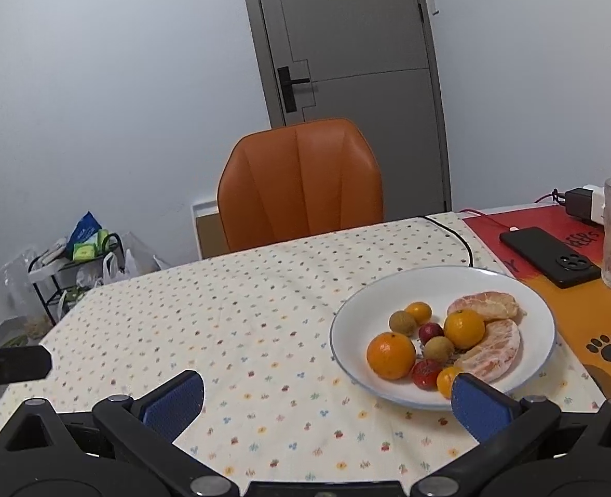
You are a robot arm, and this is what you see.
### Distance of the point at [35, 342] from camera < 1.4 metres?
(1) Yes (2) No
(2) No

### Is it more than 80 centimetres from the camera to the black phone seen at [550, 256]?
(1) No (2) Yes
(1) No

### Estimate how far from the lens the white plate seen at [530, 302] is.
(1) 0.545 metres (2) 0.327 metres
(2) 0.327 metres

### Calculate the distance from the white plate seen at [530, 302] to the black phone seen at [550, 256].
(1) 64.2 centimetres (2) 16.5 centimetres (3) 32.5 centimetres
(2) 16.5 centimetres

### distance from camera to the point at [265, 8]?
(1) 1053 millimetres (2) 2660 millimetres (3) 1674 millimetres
(3) 1674 millimetres

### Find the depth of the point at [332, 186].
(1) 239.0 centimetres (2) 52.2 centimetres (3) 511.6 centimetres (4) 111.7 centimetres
(4) 111.7 centimetres

